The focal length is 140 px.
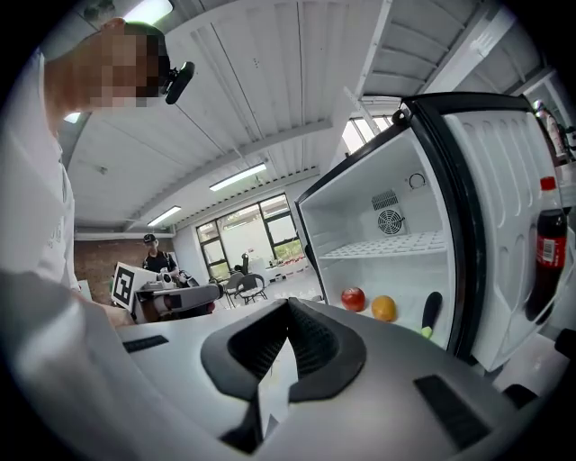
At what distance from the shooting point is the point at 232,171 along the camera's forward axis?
2.69 meters

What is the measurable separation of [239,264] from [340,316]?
4.37 m

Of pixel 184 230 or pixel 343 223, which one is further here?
pixel 184 230

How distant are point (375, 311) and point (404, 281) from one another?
177 millimetres

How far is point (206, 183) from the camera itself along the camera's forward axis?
8.876ft

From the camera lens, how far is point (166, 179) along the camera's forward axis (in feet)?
6.64

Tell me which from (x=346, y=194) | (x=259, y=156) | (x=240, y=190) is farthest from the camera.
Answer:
(x=240, y=190)

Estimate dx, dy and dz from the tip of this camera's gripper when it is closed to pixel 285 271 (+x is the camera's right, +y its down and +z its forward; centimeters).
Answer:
(-8.3, 108.9, 362.4)

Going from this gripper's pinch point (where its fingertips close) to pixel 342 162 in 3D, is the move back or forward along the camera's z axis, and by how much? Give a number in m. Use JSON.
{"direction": "forward", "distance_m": 0.163}

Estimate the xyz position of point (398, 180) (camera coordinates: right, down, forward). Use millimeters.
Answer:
(325, -150, 328)

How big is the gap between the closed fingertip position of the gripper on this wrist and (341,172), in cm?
28.3

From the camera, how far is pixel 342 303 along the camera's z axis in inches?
16.13

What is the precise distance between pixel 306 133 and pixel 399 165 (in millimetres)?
2275

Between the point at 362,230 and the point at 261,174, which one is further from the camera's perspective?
the point at 261,174

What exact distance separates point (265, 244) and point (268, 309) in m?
3.94

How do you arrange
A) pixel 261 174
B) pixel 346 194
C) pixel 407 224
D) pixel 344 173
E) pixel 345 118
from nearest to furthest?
1. pixel 344 173
2. pixel 407 224
3. pixel 346 194
4. pixel 345 118
5. pixel 261 174

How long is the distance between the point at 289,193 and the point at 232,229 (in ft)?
6.68

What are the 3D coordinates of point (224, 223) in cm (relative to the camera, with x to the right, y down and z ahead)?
(-202.0, -22.2, 403.4)

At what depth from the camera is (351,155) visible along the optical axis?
0.24 meters

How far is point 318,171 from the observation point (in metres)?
3.68

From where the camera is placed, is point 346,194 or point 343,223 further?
point 343,223

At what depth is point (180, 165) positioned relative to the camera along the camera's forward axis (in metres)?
1.89

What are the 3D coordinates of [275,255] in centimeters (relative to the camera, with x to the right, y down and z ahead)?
(-38.3, 71.4, 392.2)

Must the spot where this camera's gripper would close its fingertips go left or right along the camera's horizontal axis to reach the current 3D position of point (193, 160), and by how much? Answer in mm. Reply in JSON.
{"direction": "left", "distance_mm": 1649}

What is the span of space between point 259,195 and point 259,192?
0.13 m

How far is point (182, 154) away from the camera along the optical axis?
5.510 ft

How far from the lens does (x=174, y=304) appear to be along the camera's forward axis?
0.15 m
